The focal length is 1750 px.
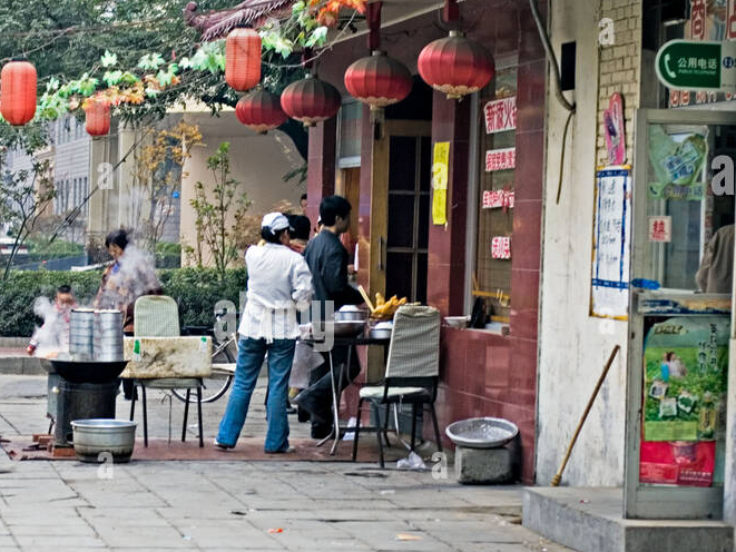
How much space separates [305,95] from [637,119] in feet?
24.0

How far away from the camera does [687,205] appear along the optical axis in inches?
375

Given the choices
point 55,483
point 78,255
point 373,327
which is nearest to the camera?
point 55,483

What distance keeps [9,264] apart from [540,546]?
17586 mm

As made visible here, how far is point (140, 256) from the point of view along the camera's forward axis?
16.1m

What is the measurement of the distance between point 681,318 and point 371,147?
6.80 m

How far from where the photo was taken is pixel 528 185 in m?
12.2

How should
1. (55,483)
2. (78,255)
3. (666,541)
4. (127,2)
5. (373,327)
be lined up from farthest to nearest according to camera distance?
1. (78,255)
2. (127,2)
3. (373,327)
4. (55,483)
5. (666,541)

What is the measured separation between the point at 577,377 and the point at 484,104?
9.80ft

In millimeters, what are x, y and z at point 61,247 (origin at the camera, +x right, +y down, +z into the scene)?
(-8350, -783, 47488)

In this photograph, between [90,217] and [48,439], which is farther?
[90,217]

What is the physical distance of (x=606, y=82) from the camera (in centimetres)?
1104

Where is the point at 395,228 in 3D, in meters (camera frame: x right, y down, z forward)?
(0.25, -0.43, 15.88)

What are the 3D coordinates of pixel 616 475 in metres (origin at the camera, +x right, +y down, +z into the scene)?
(1.50, 1.21, 10.64)

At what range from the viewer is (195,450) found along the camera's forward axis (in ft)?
43.9

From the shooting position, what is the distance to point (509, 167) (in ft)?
42.6

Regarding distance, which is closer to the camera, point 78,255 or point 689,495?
point 689,495

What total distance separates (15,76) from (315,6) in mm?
5133

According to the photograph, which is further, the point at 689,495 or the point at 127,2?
the point at 127,2

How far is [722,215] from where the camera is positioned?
31.5 feet

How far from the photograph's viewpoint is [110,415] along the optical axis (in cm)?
1296

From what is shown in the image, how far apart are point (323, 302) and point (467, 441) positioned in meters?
2.61

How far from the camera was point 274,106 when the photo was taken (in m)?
16.6
